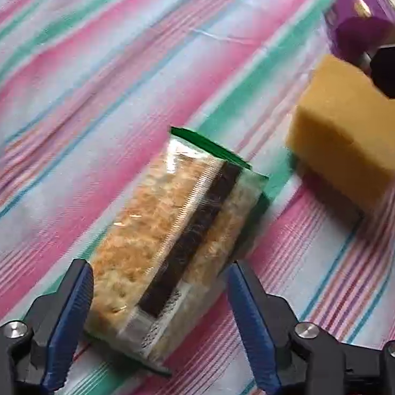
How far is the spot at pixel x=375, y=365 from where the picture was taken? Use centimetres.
7.2 cm.

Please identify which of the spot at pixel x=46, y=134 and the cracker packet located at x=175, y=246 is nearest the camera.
The cracker packet located at x=175, y=246.

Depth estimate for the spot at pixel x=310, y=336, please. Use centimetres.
7.7 cm.

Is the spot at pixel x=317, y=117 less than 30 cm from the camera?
Yes.

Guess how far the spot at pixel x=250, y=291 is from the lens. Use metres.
0.098 m.

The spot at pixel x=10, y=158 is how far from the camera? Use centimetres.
16.3 cm.

